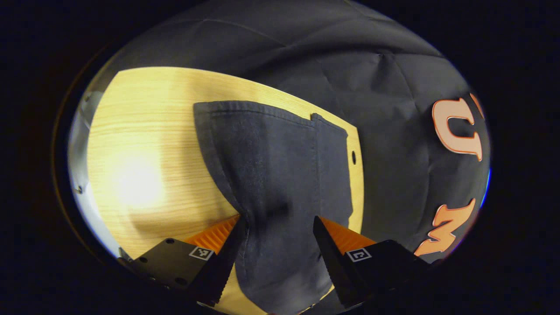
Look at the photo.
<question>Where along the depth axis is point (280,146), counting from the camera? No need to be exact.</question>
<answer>20 centimeters.</answer>
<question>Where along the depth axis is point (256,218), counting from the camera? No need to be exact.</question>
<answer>16 centimeters.</answer>
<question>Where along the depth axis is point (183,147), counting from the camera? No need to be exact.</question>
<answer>12 centimeters.</answer>
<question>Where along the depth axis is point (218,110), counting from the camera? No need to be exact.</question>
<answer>14 centimeters.</answer>
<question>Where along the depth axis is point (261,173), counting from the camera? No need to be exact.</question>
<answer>17 centimeters.</answer>
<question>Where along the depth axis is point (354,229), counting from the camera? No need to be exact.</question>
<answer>50 centimeters.</answer>
